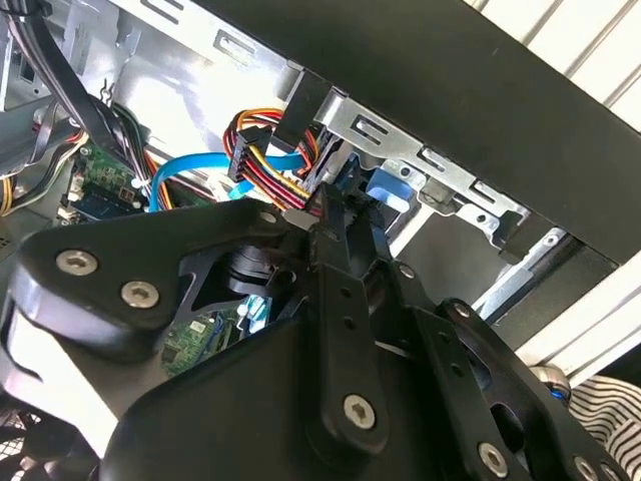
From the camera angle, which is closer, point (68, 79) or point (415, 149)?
point (415, 149)

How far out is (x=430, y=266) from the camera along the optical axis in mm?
249

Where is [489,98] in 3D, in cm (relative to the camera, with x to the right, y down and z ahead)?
(4.9, -4.0, 11.4)

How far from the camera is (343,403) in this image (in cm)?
6.5

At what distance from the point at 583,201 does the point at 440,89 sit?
2.46 inches

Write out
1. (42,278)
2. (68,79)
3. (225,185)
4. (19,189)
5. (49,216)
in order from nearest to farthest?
(42,278)
(68,79)
(225,185)
(19,189)
(49,216)

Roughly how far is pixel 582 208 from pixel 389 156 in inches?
2.62

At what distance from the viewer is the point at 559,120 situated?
116mm

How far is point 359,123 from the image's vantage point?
0.124 m

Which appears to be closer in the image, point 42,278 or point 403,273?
point 42,278

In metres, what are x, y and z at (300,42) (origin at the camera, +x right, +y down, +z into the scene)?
(-0.005, -0.054, 0.109)

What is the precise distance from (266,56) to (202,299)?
2.81 inches

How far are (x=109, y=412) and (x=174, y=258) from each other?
0.032m

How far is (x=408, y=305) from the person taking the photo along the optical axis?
0.110 meters

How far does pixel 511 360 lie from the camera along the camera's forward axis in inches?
4.23

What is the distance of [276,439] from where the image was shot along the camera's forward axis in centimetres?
6.3

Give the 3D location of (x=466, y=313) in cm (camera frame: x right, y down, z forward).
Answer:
(4.5, 2.3, 12.0)

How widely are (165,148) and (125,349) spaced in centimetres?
27.4

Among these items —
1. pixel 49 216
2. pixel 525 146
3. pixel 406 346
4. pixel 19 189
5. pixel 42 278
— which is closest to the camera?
pixel 42 278

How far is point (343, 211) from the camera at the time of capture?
144 millimetres

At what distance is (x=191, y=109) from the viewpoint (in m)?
0.294

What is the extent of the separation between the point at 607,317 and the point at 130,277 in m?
0.439

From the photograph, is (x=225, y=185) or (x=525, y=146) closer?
(x=525, y=146)
